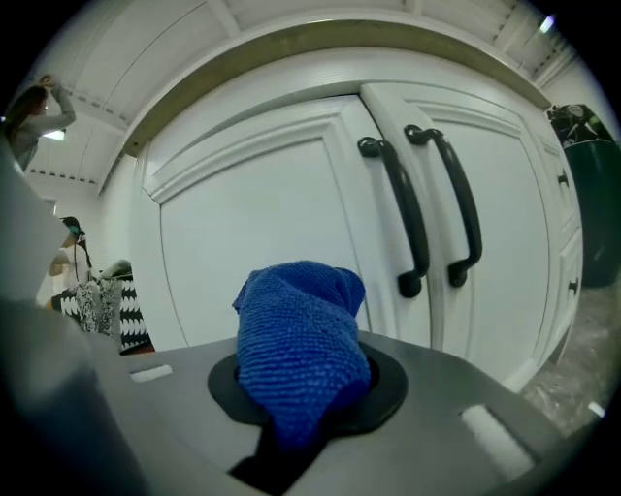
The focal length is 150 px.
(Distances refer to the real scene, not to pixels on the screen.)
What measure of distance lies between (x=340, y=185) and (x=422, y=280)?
8.7cm

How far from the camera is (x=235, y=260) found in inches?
4.21

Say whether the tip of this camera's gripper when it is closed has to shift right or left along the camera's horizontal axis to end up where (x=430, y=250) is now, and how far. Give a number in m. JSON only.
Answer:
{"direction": "right", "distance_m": 0.089}

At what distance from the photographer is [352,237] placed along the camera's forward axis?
0.094 m

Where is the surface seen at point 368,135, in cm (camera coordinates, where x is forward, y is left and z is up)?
(9.0, -4.3, 8.7)

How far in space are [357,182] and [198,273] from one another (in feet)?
0.495

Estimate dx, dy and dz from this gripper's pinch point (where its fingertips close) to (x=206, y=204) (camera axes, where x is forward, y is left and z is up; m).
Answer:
(0.004, 0.086, 0.094)

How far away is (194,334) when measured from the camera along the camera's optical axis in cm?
11.6

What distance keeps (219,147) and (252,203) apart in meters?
0.072

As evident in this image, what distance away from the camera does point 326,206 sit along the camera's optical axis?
9.6 centimetres

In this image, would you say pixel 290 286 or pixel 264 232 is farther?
pixel 264 232

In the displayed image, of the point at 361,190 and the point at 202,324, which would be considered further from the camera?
the point at 202,324

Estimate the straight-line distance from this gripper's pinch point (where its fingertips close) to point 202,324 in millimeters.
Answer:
100

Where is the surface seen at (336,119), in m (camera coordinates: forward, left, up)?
(0.093, -0.020, 0.104)

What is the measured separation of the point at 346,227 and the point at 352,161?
0.158 feet

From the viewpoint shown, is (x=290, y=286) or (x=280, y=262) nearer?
(x=290, y=286)

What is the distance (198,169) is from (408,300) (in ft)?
0.692

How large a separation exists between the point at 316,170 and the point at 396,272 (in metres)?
0.089

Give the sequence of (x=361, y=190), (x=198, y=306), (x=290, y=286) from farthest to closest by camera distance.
(x=198, y=306), (x=361, y=190), (x=290, y=286)

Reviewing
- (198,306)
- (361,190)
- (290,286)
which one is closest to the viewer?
(290,286)

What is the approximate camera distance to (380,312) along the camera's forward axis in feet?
0.300

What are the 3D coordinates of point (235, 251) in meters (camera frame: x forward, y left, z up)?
(0.107, 0.059, -0.001)

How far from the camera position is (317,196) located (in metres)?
0.097

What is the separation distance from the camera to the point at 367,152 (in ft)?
0.292

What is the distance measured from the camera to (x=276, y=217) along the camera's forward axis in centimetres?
10.2

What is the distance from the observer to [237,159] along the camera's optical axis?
0.106m
